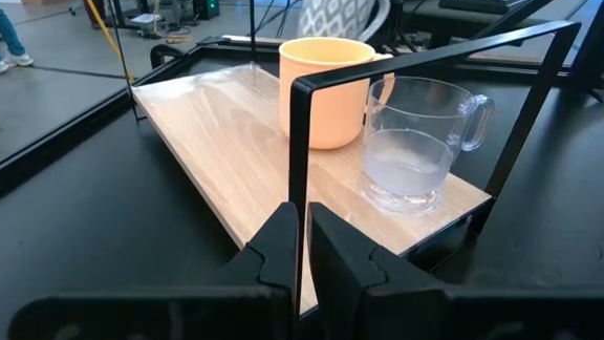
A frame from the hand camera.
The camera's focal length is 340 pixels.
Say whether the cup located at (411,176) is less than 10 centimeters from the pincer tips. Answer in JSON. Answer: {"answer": false}
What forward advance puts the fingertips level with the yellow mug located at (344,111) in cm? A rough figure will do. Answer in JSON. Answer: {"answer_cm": 21}
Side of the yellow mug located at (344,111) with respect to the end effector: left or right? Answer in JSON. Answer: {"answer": "right"}
